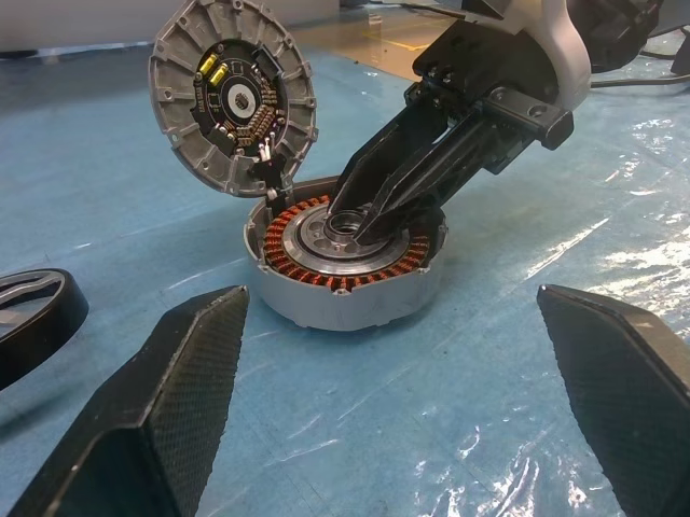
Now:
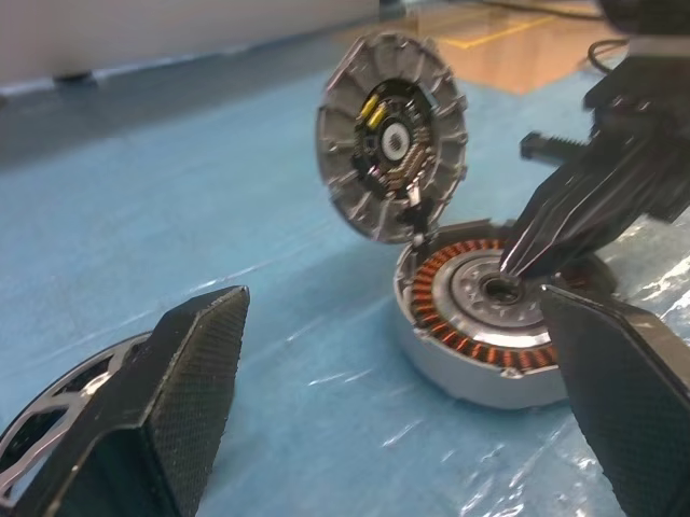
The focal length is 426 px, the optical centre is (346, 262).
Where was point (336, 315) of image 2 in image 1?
[214, 270]
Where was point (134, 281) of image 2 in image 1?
[26, 235]
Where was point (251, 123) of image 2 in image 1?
hidden
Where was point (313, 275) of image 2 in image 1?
[202, 235]
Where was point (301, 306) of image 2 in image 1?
[182, 261]
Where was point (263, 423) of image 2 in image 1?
[115, 360]
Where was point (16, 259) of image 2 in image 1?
out of view
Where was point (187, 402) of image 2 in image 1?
on the gripper
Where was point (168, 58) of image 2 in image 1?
[119, 42]
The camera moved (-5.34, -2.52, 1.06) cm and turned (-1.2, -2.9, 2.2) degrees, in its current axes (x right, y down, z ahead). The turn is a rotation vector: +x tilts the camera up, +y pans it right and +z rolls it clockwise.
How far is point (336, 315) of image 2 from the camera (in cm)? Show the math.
Same point in image 1: (214, 270)
Lens distortion: small
Corrected for the turn = (214, 270) rotated by (1.2, 2.9, -2.2) degrees = (238, 266)
Parallax in x = 238 - 336 = -98 px
Pixels from centre = 238 - 346 = -108 px
Depth = (focal length · move right - pixels from centre · move ahead) / parallax = (426 · (-5.34) - (-108) · 1.06) / (-98) = (-2274.84 - (-114.48)) / (-98) = -2160.36 / (-98) = 22.0 cm
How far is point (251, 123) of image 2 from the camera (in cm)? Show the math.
Same point in image 1: hidden, so can't triangulate
Depth ≈ 40.9 cm
